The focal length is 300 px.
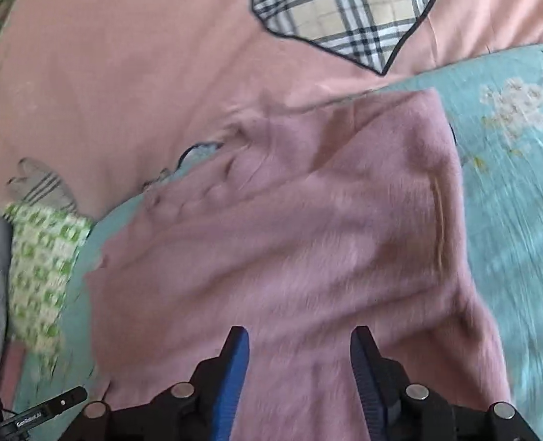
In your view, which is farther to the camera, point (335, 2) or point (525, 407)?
point (335, 2)

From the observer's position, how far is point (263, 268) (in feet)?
0.787

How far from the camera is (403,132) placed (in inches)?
8.09

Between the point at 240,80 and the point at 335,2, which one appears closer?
the point at 335,2

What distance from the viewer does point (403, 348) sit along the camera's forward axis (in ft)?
0.521

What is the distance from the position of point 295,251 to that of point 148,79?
247 millimetres

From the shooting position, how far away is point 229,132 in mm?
345

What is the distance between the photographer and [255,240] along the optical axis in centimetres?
25.1

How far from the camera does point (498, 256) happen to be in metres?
0.151

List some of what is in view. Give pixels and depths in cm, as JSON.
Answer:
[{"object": "checked cloth", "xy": [41, 266], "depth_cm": 48.5}, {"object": "pink cover", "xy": [154, 55], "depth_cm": 26.5}]

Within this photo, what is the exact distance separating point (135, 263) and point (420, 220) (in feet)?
0.994

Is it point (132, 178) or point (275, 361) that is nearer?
point (275, 361)

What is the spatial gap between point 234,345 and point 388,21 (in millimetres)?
298

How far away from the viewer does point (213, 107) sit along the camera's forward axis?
1.055ft

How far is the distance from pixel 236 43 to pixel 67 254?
0.497 metres

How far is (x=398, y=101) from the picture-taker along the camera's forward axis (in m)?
0.221

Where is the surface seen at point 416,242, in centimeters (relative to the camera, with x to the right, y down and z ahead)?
(9.4, 1.3, 18.0)

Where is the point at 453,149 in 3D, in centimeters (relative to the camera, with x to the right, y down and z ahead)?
(13.2, -5.6, 18.8)
